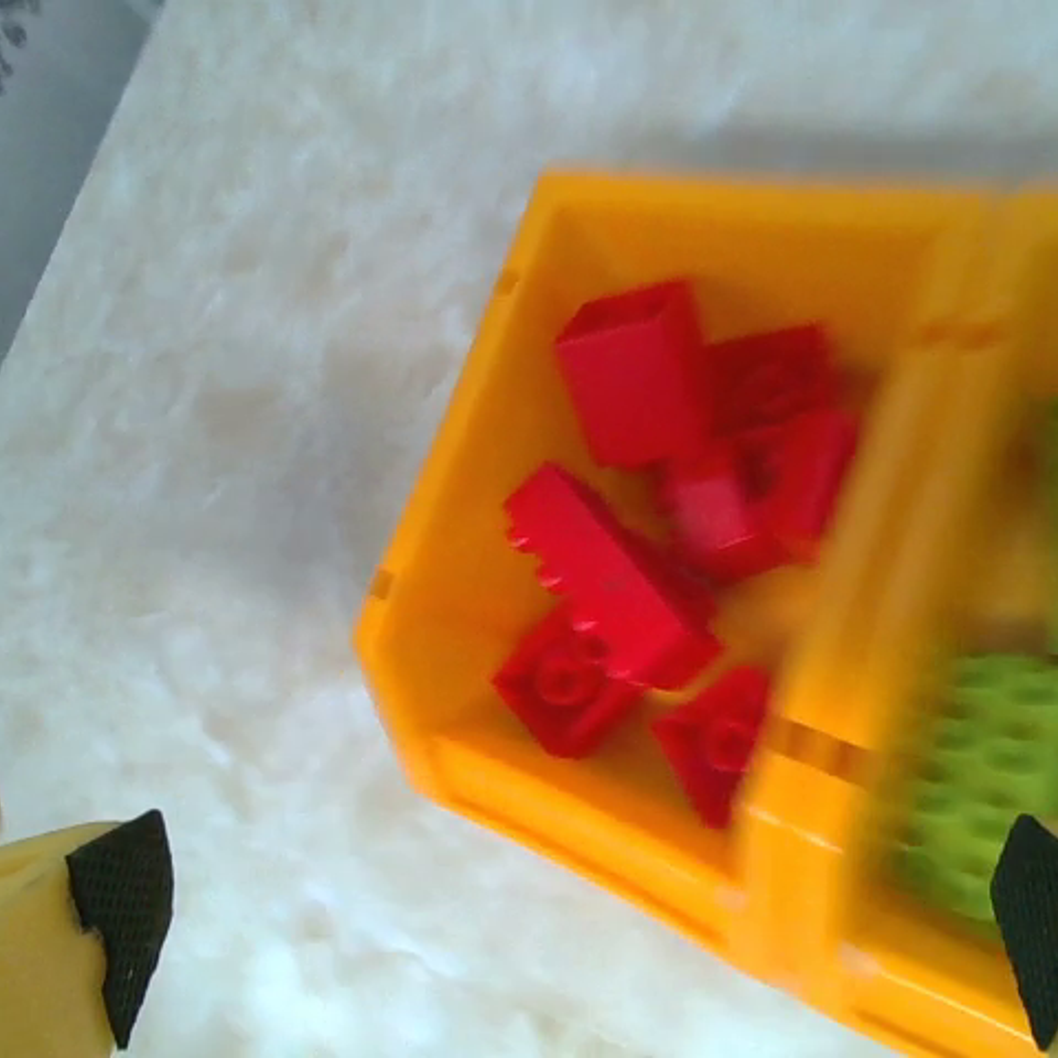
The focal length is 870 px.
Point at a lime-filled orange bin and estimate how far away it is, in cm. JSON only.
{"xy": [973, 307], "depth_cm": 17.7}
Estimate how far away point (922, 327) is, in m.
0.18
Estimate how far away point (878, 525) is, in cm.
17.3
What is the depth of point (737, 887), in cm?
19.6
